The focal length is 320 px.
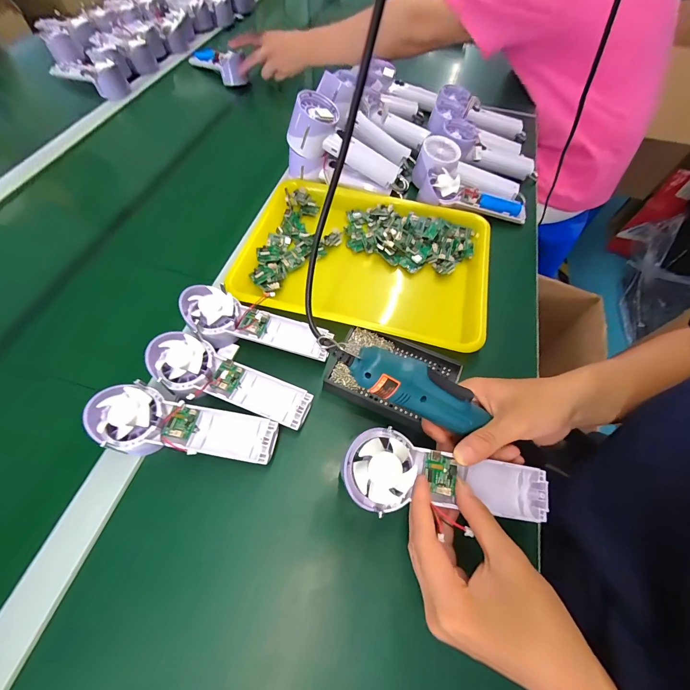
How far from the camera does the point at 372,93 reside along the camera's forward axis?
588mm

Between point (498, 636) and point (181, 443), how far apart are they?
0.942ft

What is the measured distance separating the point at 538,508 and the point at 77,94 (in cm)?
109.9

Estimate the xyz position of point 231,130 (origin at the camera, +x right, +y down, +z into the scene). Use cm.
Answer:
(-23.0, -43.6, 65.6)

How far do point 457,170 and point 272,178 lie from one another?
44.0 centimetres

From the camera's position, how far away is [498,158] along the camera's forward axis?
56.1cm

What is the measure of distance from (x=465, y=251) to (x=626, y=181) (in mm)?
1136

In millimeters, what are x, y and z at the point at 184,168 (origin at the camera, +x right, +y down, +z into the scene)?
(-320, -351, 642)

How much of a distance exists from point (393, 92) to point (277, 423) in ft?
2.236

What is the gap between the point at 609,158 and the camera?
0.747 m

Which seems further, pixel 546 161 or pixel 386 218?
pixel 546 161

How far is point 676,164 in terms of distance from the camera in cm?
111.6

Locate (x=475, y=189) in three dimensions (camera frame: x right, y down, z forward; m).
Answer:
(0.207, -0.248, 0.515)

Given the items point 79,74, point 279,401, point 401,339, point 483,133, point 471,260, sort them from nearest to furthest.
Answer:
point 279,401 < point 401,339 < point 471,260 < point 483,133 < point 79,74

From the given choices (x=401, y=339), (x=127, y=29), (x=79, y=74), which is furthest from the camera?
(x=127, y=29)

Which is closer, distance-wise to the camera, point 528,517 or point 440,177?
point 528,517

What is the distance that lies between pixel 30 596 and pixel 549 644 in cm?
44.1

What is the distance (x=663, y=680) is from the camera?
23.5 cm

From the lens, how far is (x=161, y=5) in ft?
2.626

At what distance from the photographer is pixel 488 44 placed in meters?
0.631

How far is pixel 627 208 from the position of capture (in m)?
1.314

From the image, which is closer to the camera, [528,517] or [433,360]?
[528,517]

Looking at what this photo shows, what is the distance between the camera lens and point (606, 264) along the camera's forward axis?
4.607ft
